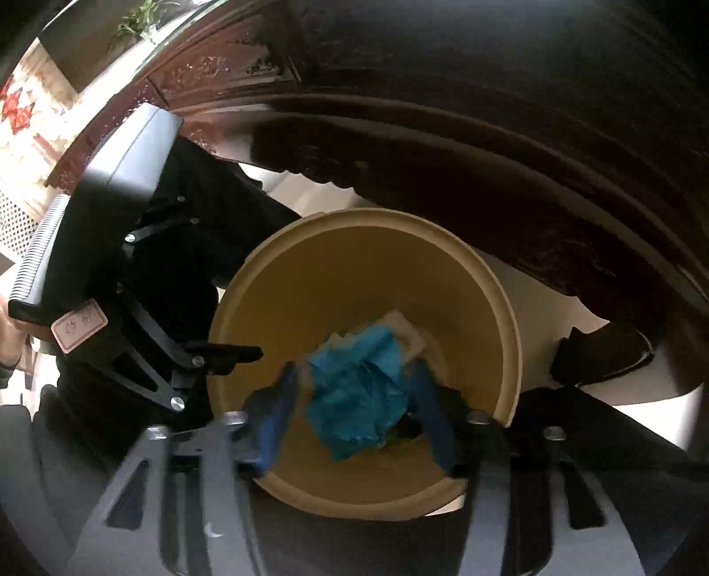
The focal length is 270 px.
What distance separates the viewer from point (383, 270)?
0.324m

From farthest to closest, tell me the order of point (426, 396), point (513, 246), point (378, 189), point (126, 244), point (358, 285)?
point (358, 285) > point (378, 189) > point (513, 246) > point (126, 244) > point (426, 396)

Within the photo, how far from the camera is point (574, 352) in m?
0.325

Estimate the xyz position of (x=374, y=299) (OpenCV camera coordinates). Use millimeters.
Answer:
(32, 4, 406)

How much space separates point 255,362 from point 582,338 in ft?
1.602

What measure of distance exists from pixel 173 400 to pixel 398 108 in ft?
0.795

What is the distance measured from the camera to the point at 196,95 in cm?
28.5

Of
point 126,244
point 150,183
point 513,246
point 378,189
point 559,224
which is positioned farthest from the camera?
point 378,189

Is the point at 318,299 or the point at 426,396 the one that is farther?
the point at 318,299

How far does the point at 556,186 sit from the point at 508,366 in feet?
0.455

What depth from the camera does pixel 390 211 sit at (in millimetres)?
248

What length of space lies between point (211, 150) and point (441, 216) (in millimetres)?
418

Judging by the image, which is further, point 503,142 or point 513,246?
point 513,246

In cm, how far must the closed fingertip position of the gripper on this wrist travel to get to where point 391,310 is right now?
30.6

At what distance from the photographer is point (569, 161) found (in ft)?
0.379

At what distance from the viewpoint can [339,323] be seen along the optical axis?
441 mm

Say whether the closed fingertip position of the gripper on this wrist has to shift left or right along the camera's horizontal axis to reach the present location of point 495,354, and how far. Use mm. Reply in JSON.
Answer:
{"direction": "right", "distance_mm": 121}

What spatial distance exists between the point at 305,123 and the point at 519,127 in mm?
205

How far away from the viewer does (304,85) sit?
19.7cm

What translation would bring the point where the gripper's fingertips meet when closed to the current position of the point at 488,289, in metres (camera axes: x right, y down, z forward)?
(0.113, -0.042, 0.080)

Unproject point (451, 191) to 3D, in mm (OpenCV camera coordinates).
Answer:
(81, -88, 203)

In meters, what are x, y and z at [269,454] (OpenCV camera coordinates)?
(-0.026, 0.049, 0.072)

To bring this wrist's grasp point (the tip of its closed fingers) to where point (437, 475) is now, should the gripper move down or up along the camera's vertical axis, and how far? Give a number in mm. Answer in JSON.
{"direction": "down", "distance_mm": 105}

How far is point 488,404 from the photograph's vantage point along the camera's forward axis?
0.645ft

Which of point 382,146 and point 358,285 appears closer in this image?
point 382,146

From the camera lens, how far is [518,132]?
12.8 cm

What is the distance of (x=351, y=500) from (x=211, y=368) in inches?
5.86
